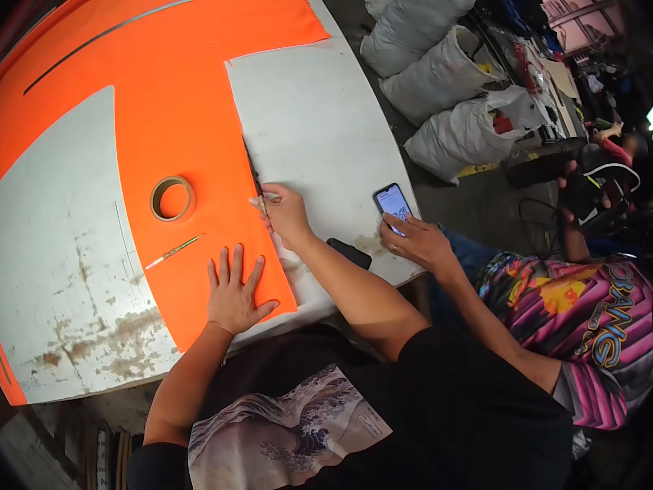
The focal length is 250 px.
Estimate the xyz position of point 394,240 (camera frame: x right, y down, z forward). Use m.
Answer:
(0.133, -0.008, 0.482)

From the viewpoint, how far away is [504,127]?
949mm

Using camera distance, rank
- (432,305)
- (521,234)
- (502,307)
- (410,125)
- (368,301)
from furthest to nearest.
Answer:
(521,234)
(410,125)
(432,305)
(502,307)
(368,301)

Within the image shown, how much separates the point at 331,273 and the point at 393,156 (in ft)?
1.09

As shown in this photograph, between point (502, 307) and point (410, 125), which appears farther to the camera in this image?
point (410, 125)

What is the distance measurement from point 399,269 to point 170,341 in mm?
533

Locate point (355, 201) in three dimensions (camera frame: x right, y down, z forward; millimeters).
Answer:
(63, -94, 535)

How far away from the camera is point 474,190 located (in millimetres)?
1583

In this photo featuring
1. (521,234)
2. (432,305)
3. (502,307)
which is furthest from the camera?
(521,234)

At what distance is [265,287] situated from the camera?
0.49 m

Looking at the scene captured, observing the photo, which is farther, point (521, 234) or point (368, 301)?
point (521, 234)

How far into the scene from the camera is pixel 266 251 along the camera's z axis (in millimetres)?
480

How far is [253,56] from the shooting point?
46.0cm

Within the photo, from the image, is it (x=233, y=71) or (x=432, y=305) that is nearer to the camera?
(x=233, y=71)

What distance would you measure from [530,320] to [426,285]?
0.29m

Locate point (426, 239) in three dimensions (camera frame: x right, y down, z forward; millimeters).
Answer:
(187, -11, 444)

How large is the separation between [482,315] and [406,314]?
174 millimetres

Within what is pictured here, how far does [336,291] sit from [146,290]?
384 millimetres

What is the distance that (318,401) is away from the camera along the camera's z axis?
0.21 meters

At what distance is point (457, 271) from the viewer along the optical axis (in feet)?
1.38

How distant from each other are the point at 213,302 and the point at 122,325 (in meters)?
0.24

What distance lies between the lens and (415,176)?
1500 mm

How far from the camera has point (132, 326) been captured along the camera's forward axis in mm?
392
